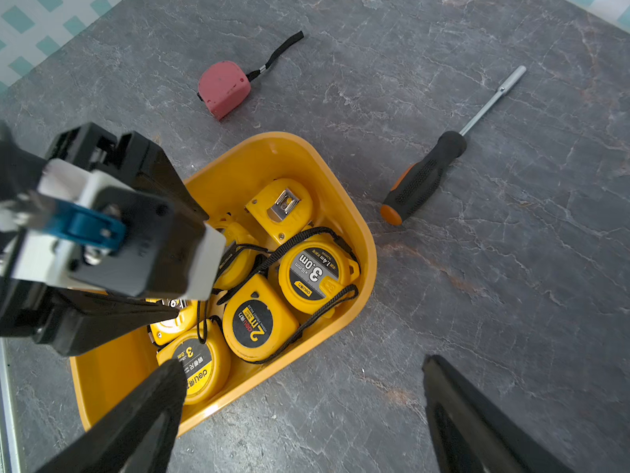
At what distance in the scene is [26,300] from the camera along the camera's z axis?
113 mm

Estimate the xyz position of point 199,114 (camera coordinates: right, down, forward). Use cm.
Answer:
(-14.9, -14.6, 32.8)

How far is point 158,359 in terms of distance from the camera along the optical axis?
8.98 inches

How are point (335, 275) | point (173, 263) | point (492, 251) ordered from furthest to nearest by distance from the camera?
point (492, 251), point (335, 275), point (173, 263)

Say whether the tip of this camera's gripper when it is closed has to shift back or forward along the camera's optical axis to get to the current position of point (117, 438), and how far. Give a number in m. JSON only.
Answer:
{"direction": "back", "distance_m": 0.033}

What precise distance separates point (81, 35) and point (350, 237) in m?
0.57

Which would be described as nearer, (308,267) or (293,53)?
(308,267)

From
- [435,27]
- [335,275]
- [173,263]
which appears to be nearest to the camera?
[173,263]

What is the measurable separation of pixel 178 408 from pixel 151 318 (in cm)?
11.1

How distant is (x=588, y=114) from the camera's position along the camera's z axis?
0.834 feet

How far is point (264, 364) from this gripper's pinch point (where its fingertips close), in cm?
13.7

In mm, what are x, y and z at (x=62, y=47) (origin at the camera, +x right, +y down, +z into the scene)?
(-430, -299, 418)

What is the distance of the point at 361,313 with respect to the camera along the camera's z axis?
0.783ft

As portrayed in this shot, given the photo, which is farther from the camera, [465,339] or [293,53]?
[293,53]

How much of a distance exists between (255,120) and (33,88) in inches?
16.20

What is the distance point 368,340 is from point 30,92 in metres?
0.62

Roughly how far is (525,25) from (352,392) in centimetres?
38.9

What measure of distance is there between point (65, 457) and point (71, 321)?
0.10 meters

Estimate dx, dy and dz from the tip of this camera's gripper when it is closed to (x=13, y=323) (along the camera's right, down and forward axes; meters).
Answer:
(-0.128, -0.012, 0.014)

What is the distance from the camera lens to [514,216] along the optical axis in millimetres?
241

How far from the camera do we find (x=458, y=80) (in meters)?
0.28

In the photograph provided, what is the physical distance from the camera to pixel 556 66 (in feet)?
0.89

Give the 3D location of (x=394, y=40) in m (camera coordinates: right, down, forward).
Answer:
(0.093, -0.216, 0.312)

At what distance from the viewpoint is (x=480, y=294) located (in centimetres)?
22.9

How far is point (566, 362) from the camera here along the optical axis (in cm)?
20.9

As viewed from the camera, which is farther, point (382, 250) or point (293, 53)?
point (293, 53)

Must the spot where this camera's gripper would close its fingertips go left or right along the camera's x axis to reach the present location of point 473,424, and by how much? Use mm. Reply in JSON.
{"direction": "right", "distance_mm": 45}
